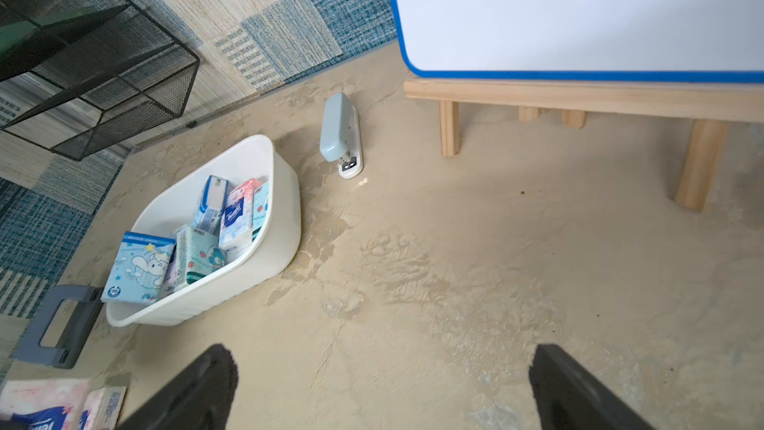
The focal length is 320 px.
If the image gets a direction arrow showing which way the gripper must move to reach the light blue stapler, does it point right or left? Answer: left
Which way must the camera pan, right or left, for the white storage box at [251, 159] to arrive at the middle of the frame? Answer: left
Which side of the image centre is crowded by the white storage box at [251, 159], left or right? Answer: left
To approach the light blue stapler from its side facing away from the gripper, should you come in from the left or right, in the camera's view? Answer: left
